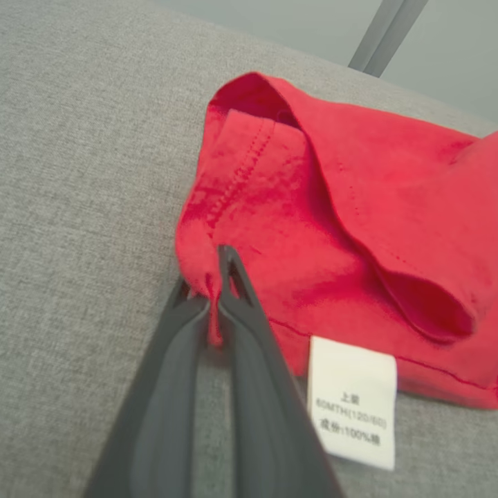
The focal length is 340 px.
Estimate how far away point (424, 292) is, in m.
0.114
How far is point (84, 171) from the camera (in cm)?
14.0
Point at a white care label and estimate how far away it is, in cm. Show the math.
Pixel: (353, 401)
Opposite edges: (350, 460), (352, 345)
Span in pixels = √((352 - 350)² + (460 - 345)²) = 115 px
Real span ≈ 3.2 cm
Distance from the camera = focal length · real span / span in pixels = 340 · 3.2 / 115 = 9.5 cm
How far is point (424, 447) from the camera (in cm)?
10.5
